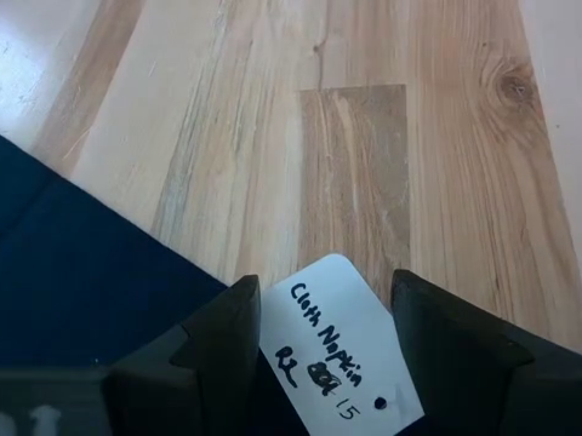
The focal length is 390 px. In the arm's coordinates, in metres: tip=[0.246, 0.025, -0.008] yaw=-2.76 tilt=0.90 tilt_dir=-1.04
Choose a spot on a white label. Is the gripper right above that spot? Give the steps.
White label: pixel (338, 345)
Where the gripper would land: (325, 294)
Gap right in the image: about 0.003 m
Gap up in the image: about -0.015 m
Image right, in the arm's axes = (cos(yaw), sin(yaw)) = (cos(-2.76), sin(-2.76)) = (-0.928, -0.372)
Image up, in the arm's axes = (-sin(yaw), cos(yaw)) = (0.372, -0.928)
Move = gap right * image right + gap up * image up = 0.003 * (-0.928, -0.372) + (-0.015) * (0.372, -0.928) = (-0.008, 0.013) m
New position = tip + move = (0.246, 0.025) + (-0.008, 0.013) = (0.238, 0.038) m
Distance to move = sqrt((-0.008)^2 + 0.013^2) = 0.015 m
Lined up (within 0.02 m)? 0.015 < 0.02, so yes
